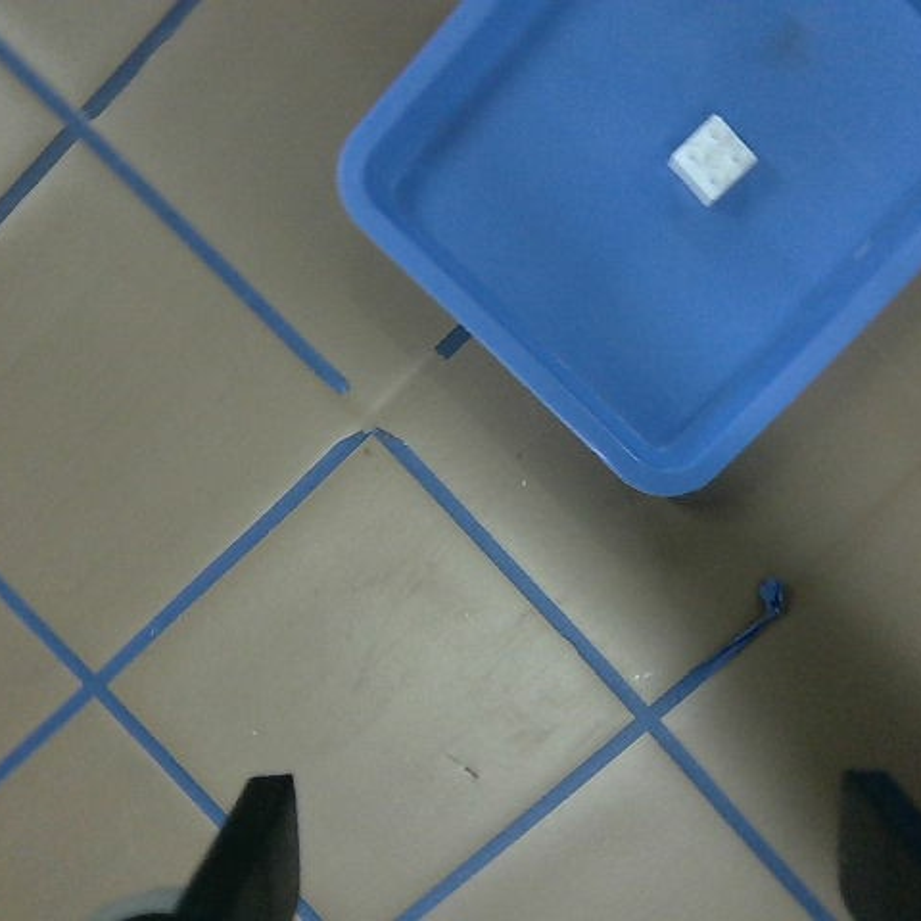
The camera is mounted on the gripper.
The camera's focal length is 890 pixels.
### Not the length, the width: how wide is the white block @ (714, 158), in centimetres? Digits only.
3.6

